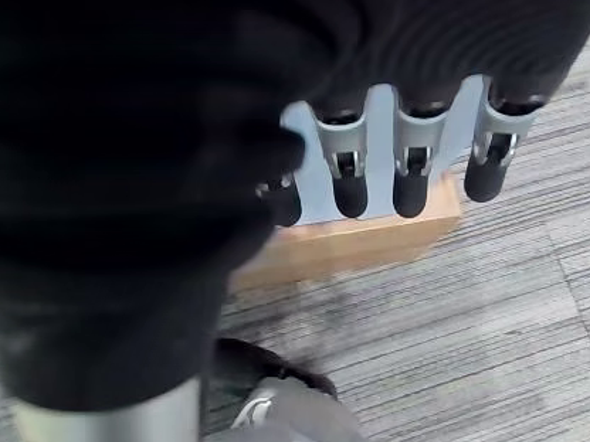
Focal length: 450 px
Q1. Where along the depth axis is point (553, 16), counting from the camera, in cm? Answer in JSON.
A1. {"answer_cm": 7.4}

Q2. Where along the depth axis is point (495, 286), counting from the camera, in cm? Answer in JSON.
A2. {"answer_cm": 58.8}

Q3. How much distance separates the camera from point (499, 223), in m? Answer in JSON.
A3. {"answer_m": 0.615}

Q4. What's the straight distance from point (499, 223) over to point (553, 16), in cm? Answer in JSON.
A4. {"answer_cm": 59.5}

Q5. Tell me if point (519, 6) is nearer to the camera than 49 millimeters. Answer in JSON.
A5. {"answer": false}

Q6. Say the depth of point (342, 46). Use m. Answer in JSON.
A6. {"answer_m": 0.066}

